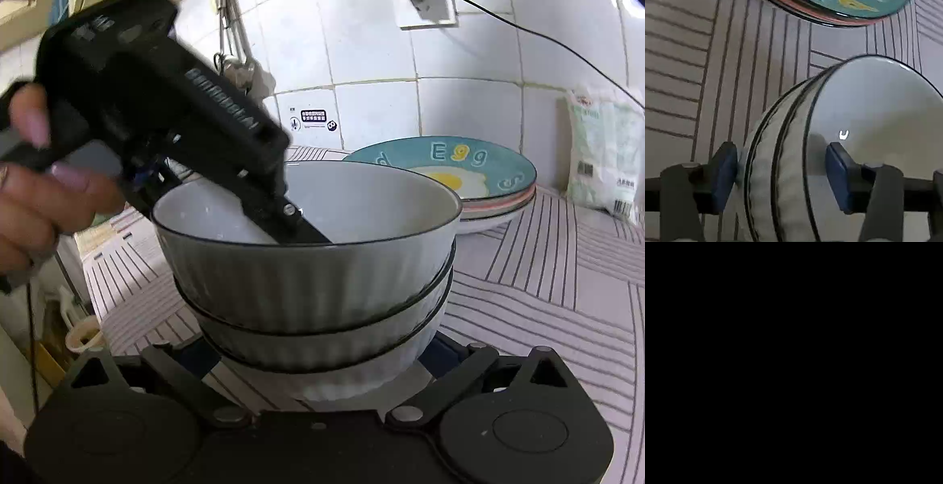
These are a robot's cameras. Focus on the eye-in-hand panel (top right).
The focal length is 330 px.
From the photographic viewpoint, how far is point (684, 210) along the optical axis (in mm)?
76

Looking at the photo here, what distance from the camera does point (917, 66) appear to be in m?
0.297

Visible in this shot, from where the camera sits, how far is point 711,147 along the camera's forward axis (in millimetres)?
185

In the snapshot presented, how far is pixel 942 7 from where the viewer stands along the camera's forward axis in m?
0.348

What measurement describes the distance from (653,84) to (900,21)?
228 millimetres

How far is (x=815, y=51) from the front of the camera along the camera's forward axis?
0.235 meters

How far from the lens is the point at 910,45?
0.295 m

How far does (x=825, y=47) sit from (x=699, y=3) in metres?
0.097

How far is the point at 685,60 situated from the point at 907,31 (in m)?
0.211

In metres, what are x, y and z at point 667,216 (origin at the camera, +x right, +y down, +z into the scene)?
(-0.029, 0.023, 0.073)

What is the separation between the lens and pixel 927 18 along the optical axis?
32.3 cm

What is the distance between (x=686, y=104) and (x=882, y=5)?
0.152 metres

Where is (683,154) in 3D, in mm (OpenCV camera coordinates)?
(-61, 19, 176)

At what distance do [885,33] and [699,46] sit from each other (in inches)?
6.63

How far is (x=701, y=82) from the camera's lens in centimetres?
18.8

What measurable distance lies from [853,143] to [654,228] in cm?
11.6

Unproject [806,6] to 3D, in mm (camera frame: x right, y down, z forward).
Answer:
(7, -64, 180)

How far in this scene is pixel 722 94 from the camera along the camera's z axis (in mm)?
194
